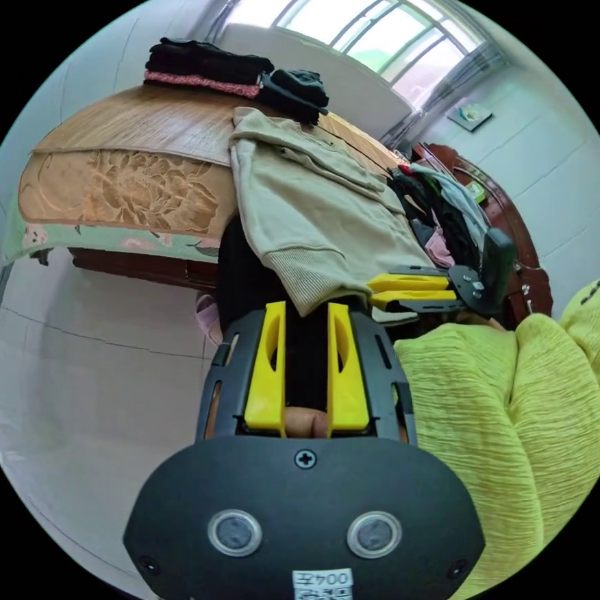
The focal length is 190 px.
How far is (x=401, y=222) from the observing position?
26.73 inches

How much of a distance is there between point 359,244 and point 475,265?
85.1 cm

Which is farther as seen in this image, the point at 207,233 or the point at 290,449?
the point at 207,233

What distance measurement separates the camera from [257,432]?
6.0cm

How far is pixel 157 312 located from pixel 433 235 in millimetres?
1366

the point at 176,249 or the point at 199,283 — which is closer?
the point at 176,249

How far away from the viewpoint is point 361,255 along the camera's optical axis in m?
0.485

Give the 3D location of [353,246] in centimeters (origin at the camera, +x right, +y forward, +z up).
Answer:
(14.0, 48.5, 14.0)

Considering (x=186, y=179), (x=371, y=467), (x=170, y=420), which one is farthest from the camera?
(x=170, y=420)

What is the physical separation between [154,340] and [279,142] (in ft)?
2.801

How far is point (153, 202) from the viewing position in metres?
0.338

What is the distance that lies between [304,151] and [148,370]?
96.7 centimetres

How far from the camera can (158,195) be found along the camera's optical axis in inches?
13.11

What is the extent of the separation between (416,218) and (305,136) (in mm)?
678

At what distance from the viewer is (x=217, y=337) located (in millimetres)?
763

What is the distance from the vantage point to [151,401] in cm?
56.9

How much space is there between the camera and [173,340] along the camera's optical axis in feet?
2.344

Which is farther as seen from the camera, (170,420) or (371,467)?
(170,420)

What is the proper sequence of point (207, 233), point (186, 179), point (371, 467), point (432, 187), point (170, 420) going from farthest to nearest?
point (432, 187) → point (170, 420) → point (207, 233) → point (186, 179) → point (371, 467)

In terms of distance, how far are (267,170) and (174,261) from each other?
50.2cm

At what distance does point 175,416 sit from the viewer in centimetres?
59.3

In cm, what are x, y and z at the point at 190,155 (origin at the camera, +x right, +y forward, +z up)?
(-24.6, 32.4, 32.6)

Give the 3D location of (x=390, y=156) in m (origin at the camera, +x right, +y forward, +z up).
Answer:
(0.981, 1.666, 1.605)
